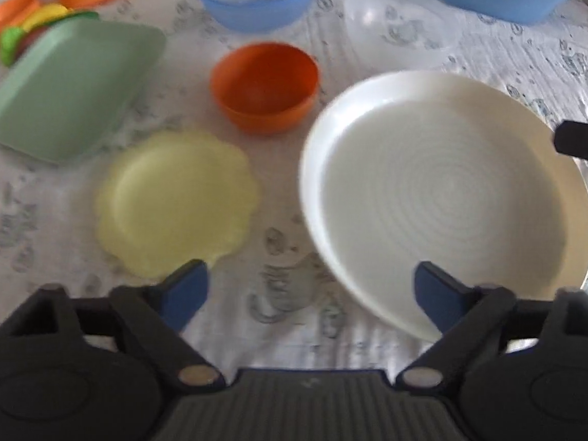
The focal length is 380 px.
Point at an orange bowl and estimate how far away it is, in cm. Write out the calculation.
Location: (265, 85)
Edges: (210, 89), (318, 89)
Size in pixels = 318 - 210 = 108 px
Actual size ~ 6.5 cm
Depth = focal length * actual size / size in pixels = 380 * 6.5 / 108 = 22.9 cm
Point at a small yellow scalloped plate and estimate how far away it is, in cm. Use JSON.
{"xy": [175, 200], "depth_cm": 21.1}
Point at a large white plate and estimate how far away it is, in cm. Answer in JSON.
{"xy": [447, 198], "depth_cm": 22.3}
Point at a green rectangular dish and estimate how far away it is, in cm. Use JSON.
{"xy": [72, 90], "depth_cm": 25.7}
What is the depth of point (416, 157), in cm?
23.9
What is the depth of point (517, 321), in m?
0.079
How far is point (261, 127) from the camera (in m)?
0.221
